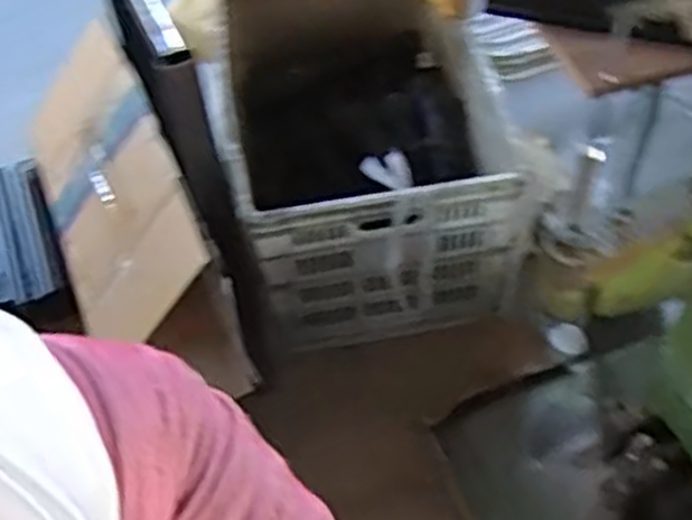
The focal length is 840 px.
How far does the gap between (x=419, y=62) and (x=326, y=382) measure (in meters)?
0.72

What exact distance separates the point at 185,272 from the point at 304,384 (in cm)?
56.6

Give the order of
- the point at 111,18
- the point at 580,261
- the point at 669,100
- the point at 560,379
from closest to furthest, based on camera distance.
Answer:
the point at 580,261
the point at 669,100
the point at 111,18
the point at 560,379

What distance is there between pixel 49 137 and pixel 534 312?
0.95m

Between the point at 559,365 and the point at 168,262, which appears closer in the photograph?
the point at 168,262

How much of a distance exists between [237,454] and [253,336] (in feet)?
3.95

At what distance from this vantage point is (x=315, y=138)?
5.591ft

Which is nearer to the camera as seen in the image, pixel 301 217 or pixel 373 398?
pixel 301 217

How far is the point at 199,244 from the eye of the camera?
3.737ft

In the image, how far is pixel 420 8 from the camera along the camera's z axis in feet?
5.36

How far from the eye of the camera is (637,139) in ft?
3.85

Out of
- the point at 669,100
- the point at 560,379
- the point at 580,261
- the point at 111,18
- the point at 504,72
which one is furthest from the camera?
the point at 504,72

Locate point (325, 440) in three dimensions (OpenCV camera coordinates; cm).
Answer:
(-3.9, 32.9, 160.8)

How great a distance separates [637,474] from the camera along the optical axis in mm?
1255

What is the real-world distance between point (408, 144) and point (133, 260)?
0.62m

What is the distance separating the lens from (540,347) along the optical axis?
1576 millimetres

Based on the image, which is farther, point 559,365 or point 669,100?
point 559,365

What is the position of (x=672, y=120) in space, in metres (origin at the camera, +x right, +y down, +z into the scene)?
(0.444, -0.190, 1.120)

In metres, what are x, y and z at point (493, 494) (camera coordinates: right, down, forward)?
(0.247, 0.389, 1.466)

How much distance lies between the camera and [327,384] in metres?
1.63

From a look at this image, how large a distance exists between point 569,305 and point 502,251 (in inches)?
29.88

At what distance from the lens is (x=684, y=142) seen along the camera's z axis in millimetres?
1131

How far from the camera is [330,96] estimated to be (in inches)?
66.14
